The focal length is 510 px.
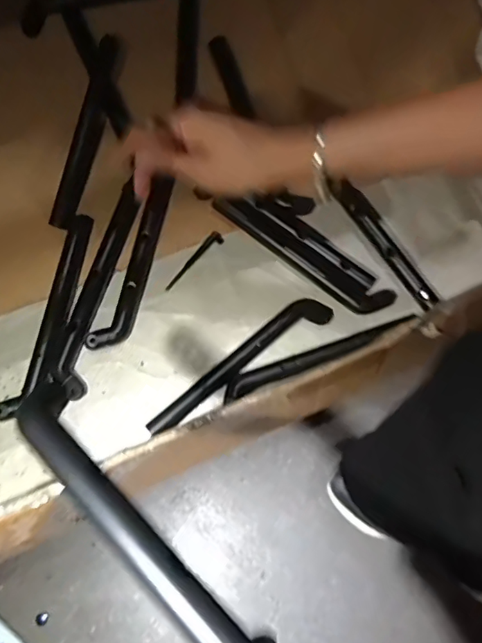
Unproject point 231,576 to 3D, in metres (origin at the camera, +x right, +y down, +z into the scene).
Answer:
(-0.012, 0.330, 0.667)

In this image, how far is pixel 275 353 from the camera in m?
0.596

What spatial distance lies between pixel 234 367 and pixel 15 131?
0.419m

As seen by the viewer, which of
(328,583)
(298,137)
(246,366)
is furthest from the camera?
(328,583)

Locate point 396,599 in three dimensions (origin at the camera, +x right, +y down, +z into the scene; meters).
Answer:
(0.195, 0.349, 0.646)

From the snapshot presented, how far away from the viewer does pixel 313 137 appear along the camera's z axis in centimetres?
36.5

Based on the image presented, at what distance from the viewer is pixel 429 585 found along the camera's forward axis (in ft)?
2.115

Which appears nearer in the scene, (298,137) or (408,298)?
(298,137)

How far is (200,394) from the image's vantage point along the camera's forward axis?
1.918 ft

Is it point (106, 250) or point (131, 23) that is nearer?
point (106, 250)

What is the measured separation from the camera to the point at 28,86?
2.189ft

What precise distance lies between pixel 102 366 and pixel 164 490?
0.220 m

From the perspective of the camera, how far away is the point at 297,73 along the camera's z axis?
0.679 metres

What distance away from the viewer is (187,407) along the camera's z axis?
579 millimetres

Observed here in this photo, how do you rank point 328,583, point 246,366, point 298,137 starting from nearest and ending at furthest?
point 298,137
point 246,366
point 328,583

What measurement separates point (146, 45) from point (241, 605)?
29.02 inches

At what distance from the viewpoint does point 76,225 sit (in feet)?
2.054

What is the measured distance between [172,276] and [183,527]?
0.340 meters

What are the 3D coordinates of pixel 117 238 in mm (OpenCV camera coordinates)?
(-144, -96, 600)

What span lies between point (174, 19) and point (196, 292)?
36.5 centimetres

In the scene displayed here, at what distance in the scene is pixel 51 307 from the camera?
608 millimetres

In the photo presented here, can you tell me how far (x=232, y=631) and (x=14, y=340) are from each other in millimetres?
457

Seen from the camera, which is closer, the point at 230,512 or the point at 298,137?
the point at 298,137
